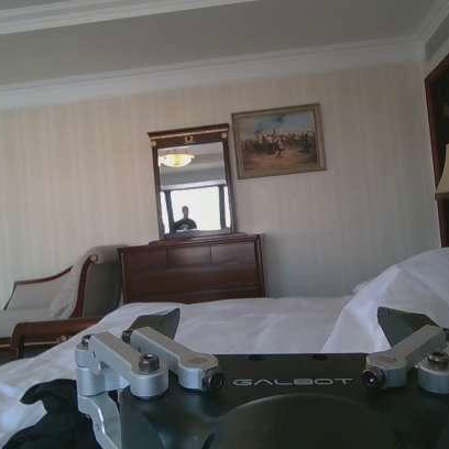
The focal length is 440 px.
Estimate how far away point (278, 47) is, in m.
3.780
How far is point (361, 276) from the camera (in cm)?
377.7
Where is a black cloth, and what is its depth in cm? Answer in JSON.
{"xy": [57, 447], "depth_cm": 57.4}
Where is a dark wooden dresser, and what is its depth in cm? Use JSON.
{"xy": [201, 269], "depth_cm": 343.3}
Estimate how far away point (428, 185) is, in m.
3.768
